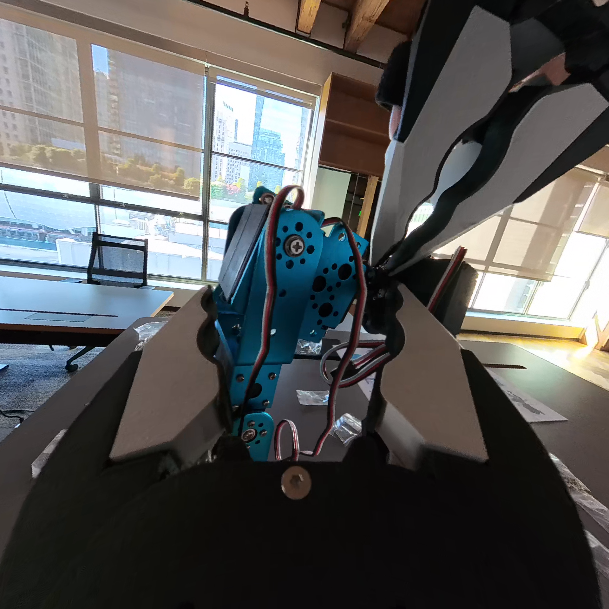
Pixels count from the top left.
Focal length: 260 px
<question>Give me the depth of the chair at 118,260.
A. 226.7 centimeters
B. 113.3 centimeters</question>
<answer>A. 226.7 centimeters</answer>
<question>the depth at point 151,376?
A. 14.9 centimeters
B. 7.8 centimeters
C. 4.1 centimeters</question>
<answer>B. 7.8 centimeters</answer>
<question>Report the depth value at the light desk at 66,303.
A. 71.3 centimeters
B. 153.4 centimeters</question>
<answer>B. 153.4 centimeters</answer>
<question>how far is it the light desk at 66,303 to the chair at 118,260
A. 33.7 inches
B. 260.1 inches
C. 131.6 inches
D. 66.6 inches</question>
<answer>A. 33.7 inches</answer>
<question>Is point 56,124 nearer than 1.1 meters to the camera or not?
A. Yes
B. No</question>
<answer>B. No</answer>
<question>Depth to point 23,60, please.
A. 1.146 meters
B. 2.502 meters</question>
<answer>B. 2.502 meters</answer>
